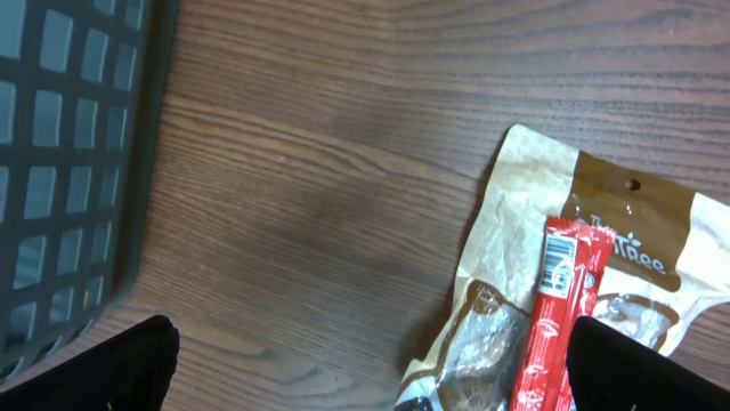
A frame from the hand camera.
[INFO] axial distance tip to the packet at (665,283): 0.094m
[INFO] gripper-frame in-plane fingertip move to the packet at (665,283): right by 0.167m, down by 0.056m
